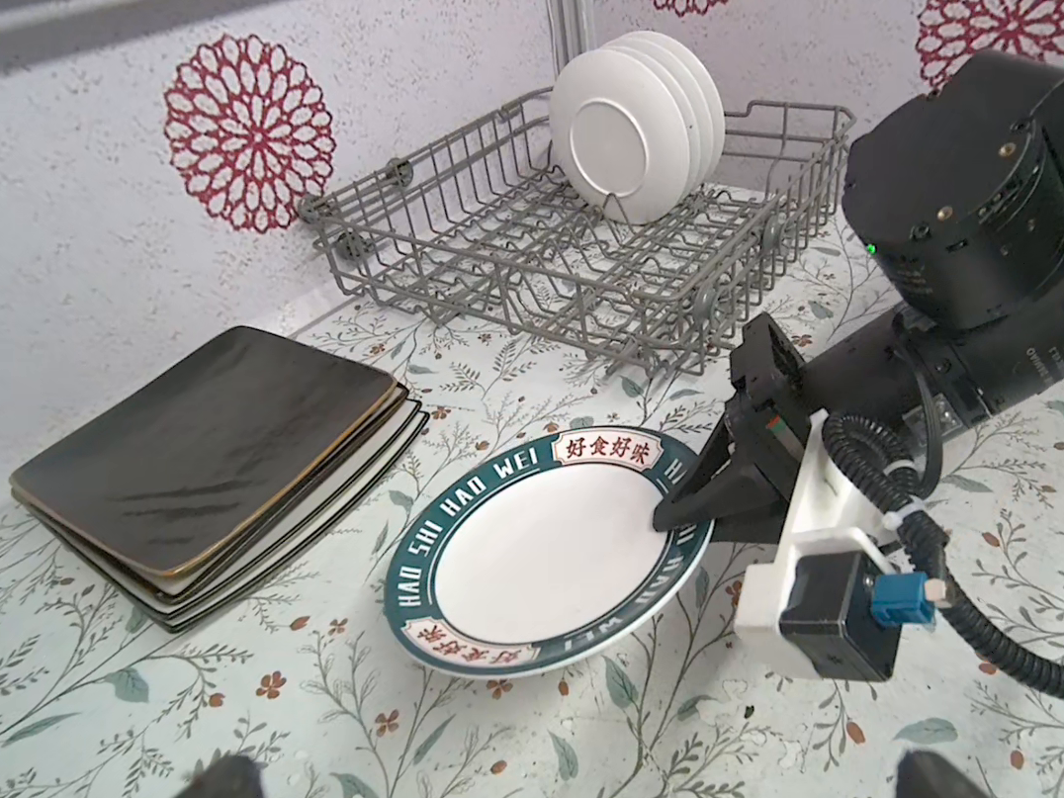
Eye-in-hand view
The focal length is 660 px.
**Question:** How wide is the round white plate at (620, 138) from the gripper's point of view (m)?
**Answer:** The round white plate at (620, 138): about 0.138m.

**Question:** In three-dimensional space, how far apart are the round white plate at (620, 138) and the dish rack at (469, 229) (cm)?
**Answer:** I'd say 24.6cm.

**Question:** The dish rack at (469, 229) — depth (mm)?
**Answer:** I'd say 834mm.

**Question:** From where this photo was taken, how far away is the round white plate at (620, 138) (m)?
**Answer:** The camera is 0.675m from the round white plate at (620, 138).

